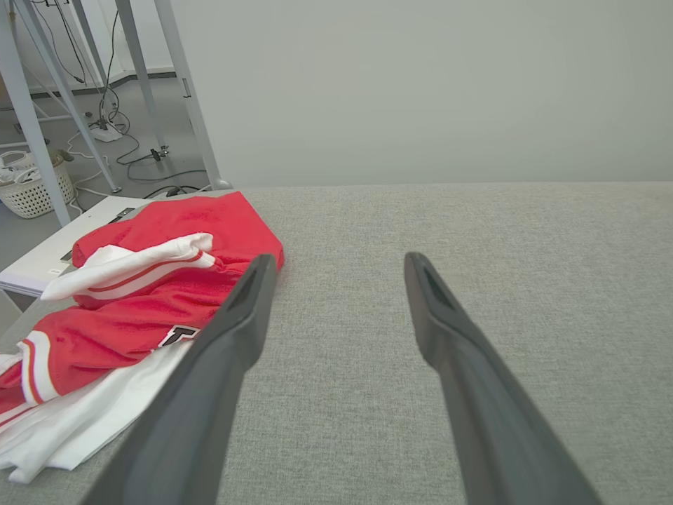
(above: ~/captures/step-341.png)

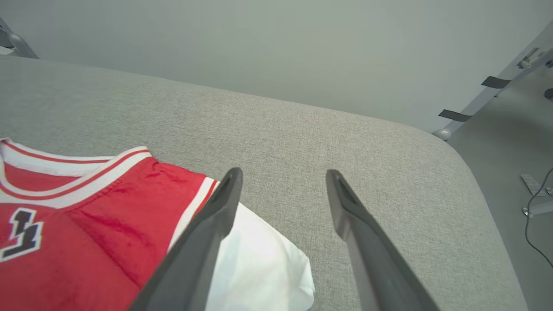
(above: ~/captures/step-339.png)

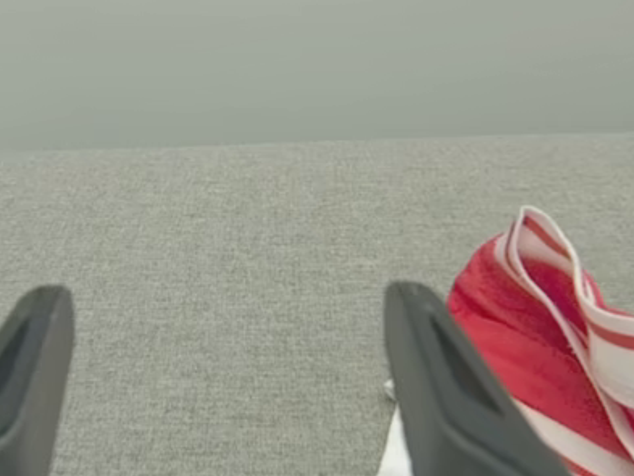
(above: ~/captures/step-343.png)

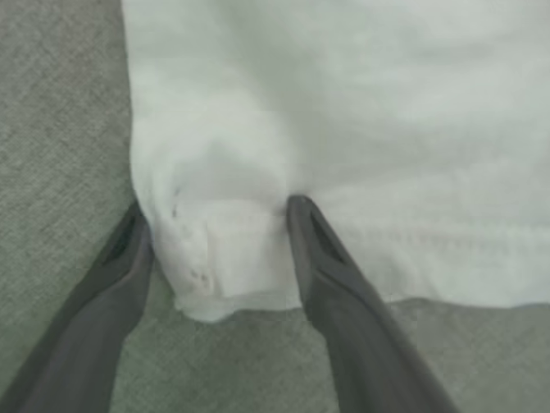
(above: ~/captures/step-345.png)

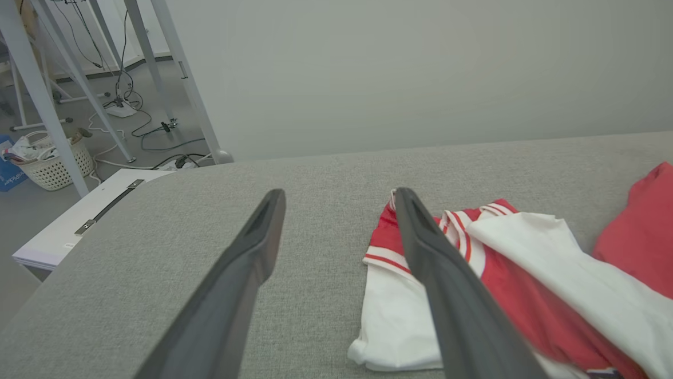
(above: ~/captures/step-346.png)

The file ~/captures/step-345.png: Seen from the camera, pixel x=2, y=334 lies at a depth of 83 millimeters.
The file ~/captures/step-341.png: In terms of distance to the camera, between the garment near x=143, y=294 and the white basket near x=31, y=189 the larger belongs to the white basket.
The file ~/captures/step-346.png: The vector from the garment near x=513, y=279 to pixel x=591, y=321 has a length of 43 millimeters.
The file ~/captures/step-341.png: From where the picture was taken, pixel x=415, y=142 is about 633 millimeters away.
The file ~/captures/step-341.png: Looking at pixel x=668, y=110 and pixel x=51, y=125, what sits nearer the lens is pixel x=668, y=110.
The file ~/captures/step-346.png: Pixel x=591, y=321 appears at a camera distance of 154 millimeters.
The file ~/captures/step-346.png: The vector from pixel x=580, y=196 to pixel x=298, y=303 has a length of 296 millimeters.
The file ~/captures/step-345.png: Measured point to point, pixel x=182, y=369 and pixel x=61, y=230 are 43 millimeters apart.
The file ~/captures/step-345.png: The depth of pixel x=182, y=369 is 94 millimeters.
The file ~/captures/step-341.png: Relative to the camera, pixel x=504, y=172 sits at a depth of 649 millimeters.
